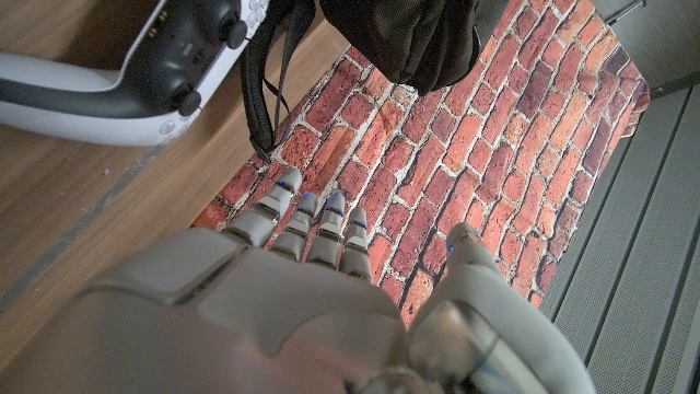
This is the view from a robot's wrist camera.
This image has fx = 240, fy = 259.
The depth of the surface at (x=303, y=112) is 54.9 centimeters.
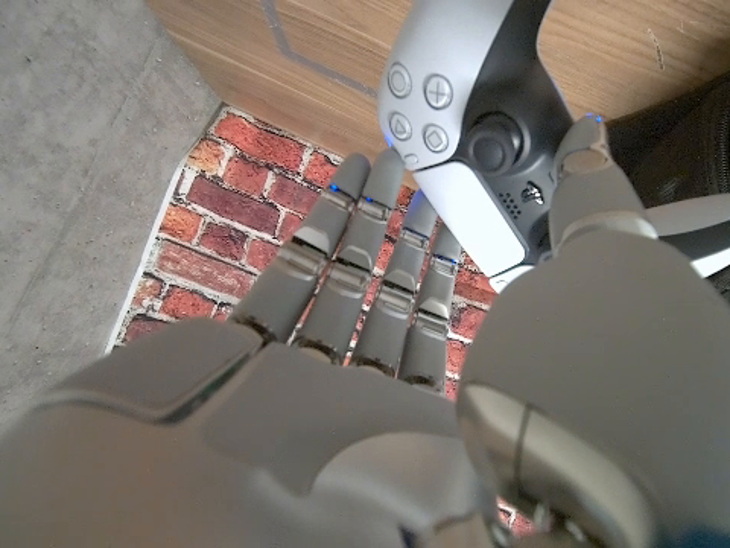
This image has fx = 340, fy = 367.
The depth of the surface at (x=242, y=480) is 5.4 centimeters.
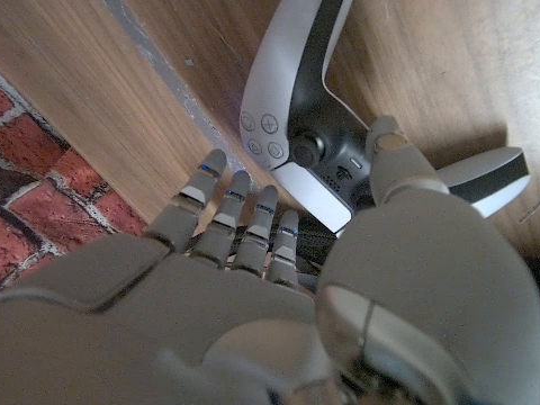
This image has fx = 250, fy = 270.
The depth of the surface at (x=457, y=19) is 11.9 centimeters.
